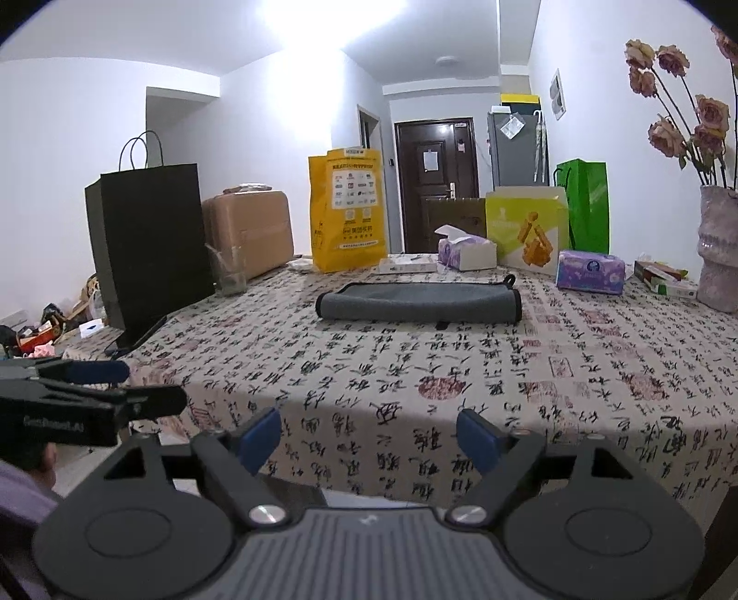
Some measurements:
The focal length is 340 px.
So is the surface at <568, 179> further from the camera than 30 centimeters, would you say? yes
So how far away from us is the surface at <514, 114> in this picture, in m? Roughly 2.595 meters.
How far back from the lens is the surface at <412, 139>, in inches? About 178.2 inches.
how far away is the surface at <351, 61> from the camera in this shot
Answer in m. Roughly 3.062 meters from the viewpoint.
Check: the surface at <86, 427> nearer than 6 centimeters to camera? no
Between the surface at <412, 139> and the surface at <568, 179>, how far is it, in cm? Just about 462.6 centimeters.
